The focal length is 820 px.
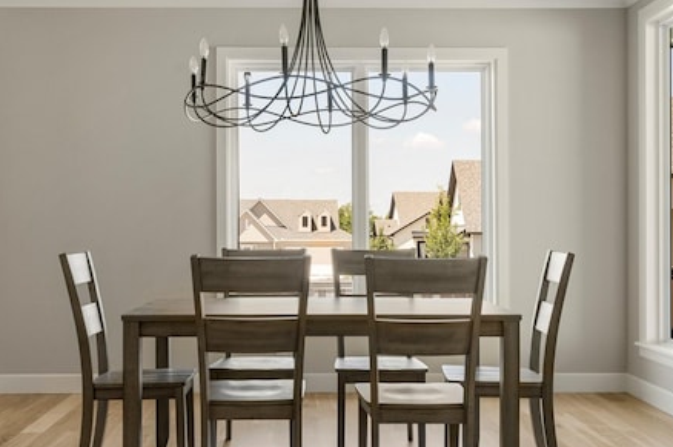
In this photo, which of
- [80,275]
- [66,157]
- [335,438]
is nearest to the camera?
[80,275]

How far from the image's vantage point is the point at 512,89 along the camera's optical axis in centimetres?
537

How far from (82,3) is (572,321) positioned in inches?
148

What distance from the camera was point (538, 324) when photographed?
3.64 m

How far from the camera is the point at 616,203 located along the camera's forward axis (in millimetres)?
5382

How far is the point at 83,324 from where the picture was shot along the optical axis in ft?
10.7

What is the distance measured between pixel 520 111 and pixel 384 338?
9.57ft

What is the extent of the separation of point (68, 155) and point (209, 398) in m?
2.81

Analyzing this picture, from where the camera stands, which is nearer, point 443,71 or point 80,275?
point 80,275

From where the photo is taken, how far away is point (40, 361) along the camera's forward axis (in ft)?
17.1

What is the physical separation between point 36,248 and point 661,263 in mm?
3918

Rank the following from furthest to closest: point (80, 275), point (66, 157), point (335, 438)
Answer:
point (66, 157)
point (335, 438)
point (80, 275)

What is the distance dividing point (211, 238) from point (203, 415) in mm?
2424

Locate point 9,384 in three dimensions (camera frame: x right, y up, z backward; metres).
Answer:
(-2.09, -1.03, -5.20)

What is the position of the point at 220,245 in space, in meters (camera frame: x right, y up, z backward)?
(-0.75, -0.14, -5.26)

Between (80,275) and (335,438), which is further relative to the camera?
(335,438)

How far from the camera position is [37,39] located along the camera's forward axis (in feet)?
17.1

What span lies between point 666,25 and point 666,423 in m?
2.35

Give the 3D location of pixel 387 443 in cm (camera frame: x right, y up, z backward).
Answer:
(25, -107, -401)

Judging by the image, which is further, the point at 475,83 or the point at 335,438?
the point at 475,83

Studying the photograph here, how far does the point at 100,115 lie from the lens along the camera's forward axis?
5.24m

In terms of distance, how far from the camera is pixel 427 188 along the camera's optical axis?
549 centimetres

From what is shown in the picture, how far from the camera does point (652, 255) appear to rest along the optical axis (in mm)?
5092
